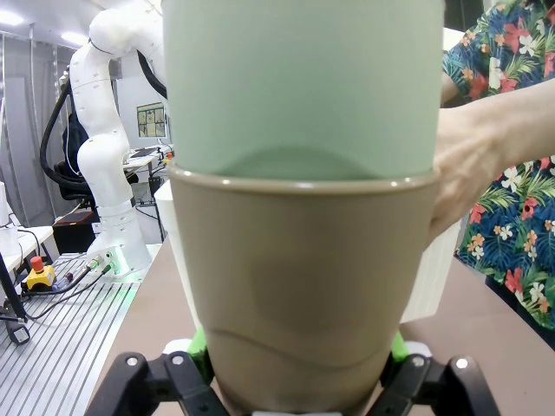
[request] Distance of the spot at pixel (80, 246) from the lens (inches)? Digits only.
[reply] 80.2
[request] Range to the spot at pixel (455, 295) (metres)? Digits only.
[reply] 0.432
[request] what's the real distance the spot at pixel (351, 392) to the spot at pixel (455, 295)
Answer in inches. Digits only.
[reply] 17.4
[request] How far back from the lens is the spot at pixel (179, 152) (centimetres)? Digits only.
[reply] 6.9
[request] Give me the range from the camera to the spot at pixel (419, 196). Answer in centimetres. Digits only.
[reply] 6.3
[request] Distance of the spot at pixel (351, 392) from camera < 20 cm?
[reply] yes
